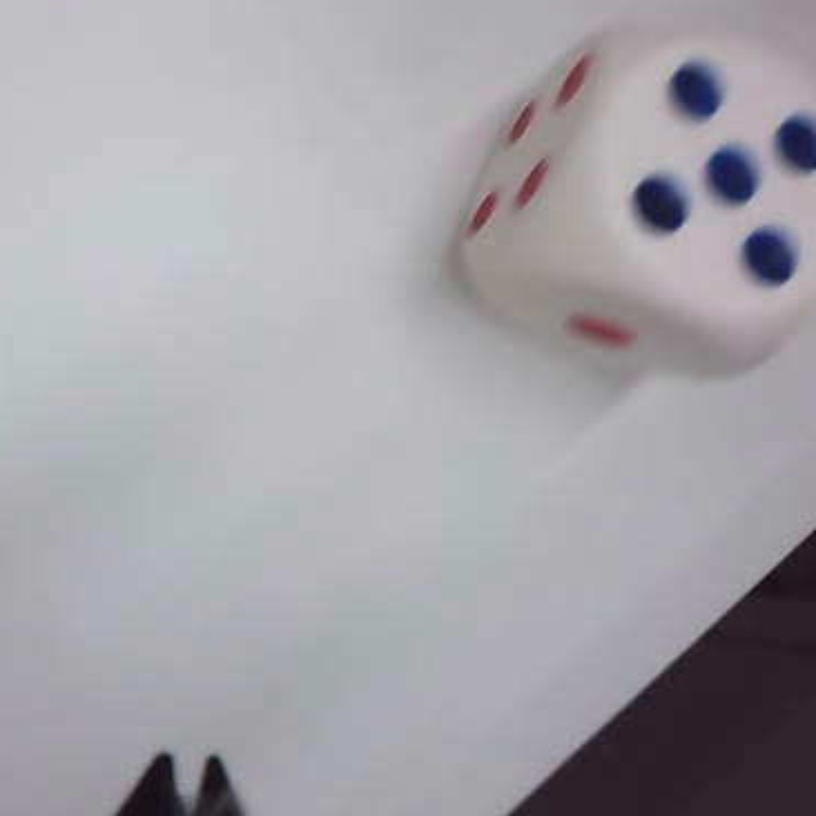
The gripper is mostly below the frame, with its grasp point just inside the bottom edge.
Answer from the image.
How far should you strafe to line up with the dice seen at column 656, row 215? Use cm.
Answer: 10.1cm right
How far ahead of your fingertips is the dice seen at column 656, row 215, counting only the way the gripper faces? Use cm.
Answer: 18.0cm
